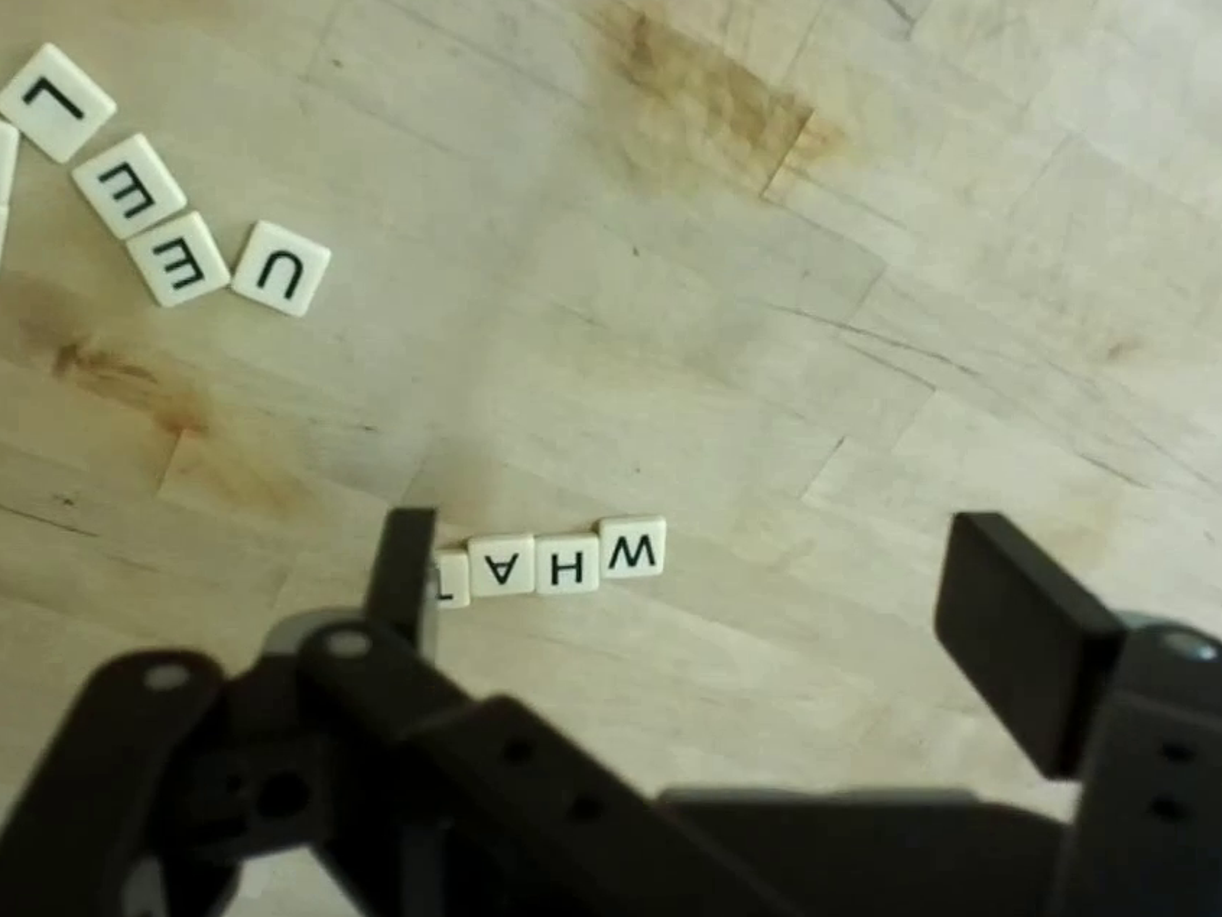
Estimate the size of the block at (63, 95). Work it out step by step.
Physical span ~ 1.9 cm
Edge pixels: (26, 135), (85, 72)
Span in pixels = sqrt((85 - 26)**2 + (135 - 72)**2) = 86 px
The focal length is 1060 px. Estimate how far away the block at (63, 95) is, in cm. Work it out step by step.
Distance from the camera = focal length * physical span / span in pixels = 1060 * 1.9 / 86 = 23.4 cm
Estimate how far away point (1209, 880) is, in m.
0.075
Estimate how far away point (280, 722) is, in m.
0.113
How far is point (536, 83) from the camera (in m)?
0.241
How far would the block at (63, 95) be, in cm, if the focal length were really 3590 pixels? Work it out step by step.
Distance from the camera = focal length * physical span / span in pixels = 3590 * 1.9 / 86 = 79.3 cm
